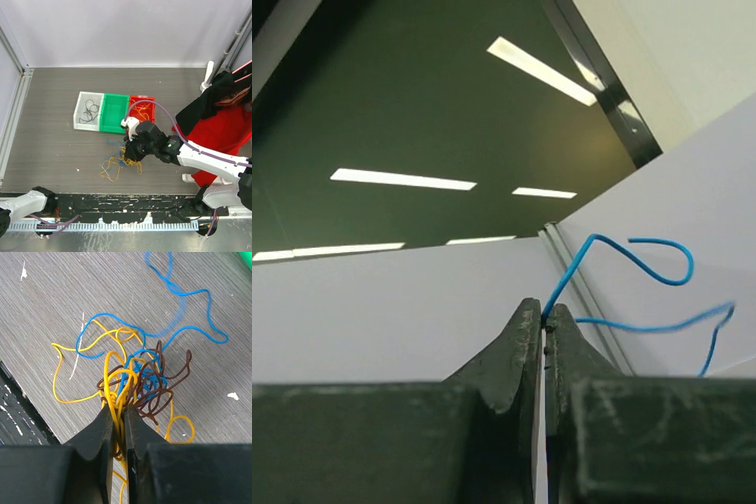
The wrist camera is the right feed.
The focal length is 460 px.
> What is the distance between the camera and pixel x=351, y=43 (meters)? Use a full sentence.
From the lens, pixel x=351, y=43 is about 2.355 meters away.
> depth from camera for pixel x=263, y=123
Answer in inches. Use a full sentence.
Relative to the camera, pixel x=263, y=123 sits at a depth of 113.9 inches.
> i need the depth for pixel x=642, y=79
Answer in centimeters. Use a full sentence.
Pixel x=642, y=79 has a depth from the camera of 81.6 centimeters.
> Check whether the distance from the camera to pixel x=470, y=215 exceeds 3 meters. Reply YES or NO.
NO
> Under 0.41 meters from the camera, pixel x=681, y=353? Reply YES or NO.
NO
